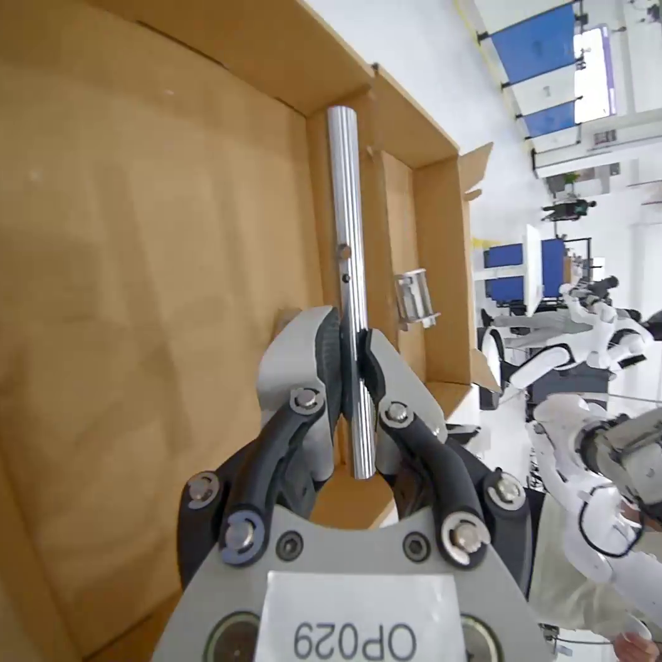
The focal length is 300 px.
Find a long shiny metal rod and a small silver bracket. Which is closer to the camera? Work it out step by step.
Long shiny metal rod: pixel (344, 189), depth: about 12.1 cm
Small silver bracket: pixel (414, 301), depth: about 32.6 cm
Compare the depths: 12.1 < 32.6
Answer: long shiny metal rod
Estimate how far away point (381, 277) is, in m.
0.231
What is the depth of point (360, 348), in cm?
13.2
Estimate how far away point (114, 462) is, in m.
0.138
